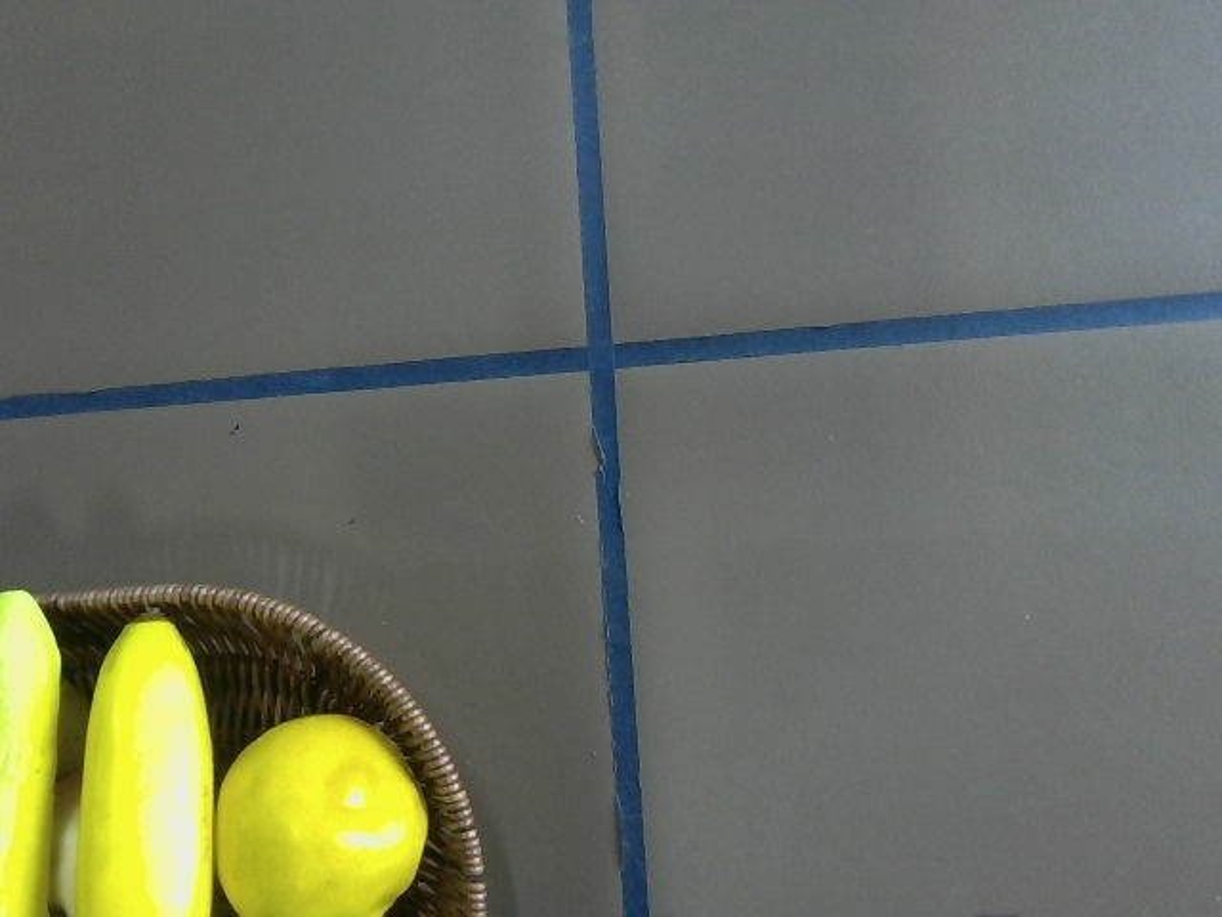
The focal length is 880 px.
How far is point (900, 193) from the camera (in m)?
0.346
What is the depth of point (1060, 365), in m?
0.339
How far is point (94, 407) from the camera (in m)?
0.384
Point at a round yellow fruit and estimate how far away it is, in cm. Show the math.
Pixel: (323, 824)
Endpoints: (216, 815), (426, 815)
Apparent size = 426 - 216 = 210 px
Physical size ≈ 7.0 cm
Depth = focal length * physical size / apparent size = 880 * 7.0 / 210 = 29.3 cm
